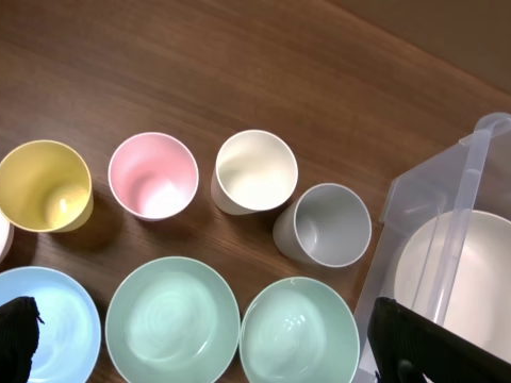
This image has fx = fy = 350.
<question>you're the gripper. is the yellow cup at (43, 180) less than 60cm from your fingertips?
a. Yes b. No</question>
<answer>a</answer>
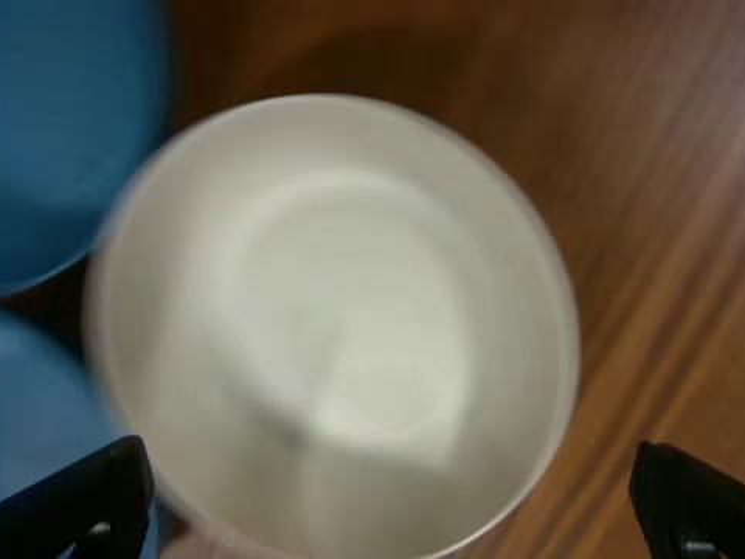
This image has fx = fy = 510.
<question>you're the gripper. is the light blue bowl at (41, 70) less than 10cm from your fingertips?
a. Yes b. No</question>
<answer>b</answer>
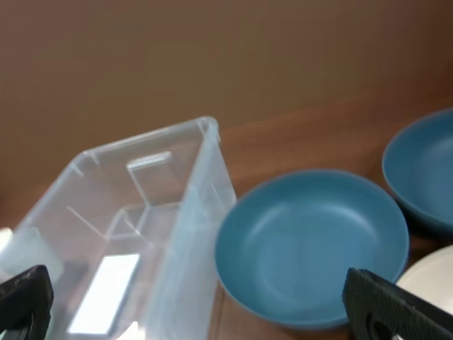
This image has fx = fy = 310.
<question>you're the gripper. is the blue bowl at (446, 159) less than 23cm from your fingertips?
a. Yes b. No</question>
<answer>b</answer>
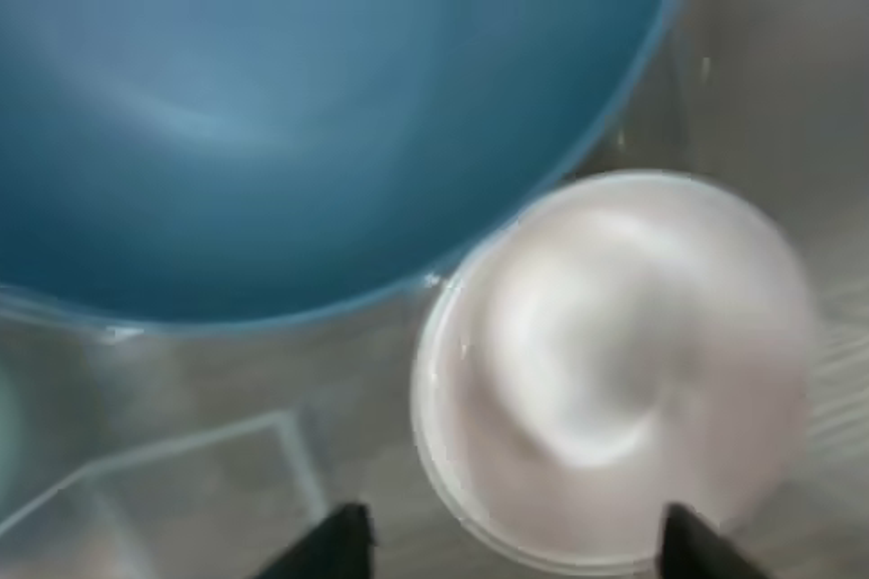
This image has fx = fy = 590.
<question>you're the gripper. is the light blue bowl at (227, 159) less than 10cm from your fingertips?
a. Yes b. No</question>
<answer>b</answer>
